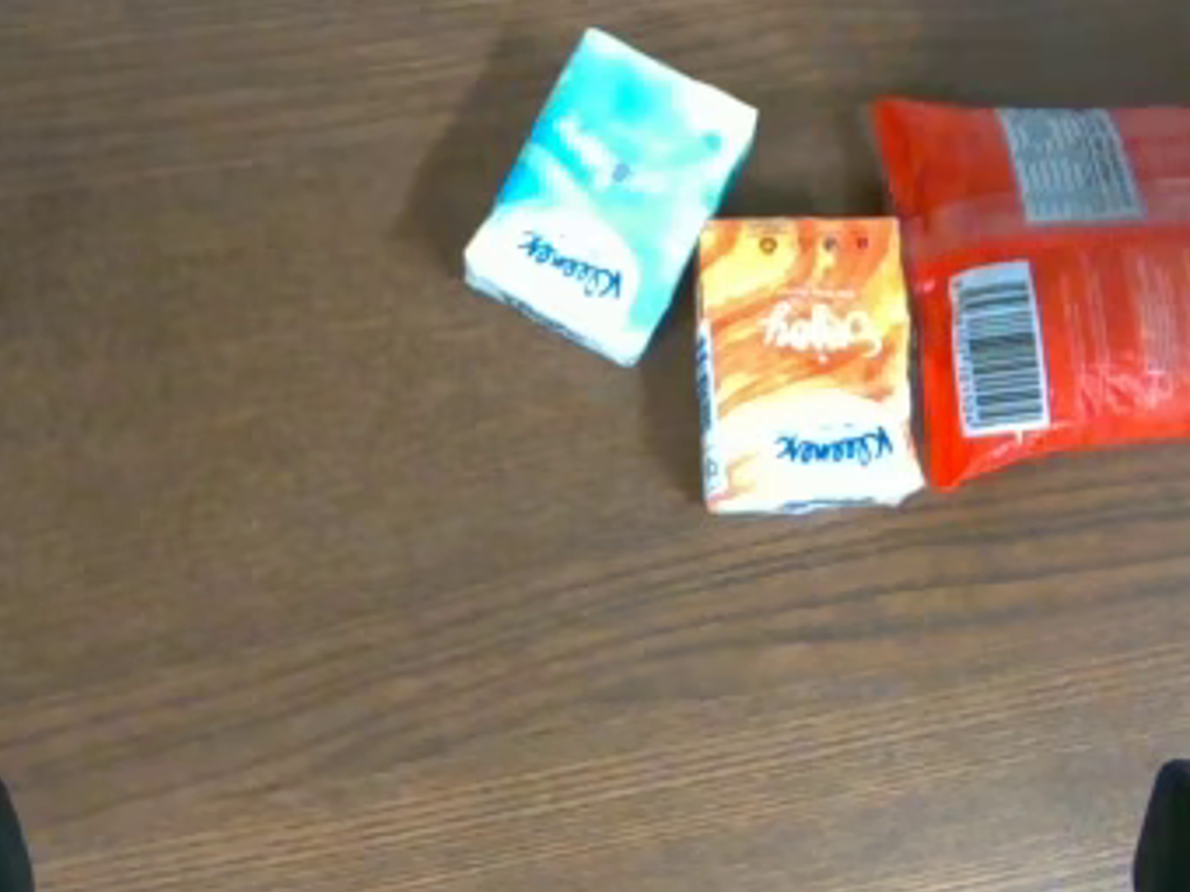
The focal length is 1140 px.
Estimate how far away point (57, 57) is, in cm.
32.5
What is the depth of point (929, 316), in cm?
29.5
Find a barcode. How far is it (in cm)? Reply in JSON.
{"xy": [1002, 355], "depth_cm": 29.1}
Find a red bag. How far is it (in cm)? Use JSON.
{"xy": [1160, 274], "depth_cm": 29.4}
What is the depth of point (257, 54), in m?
0.330
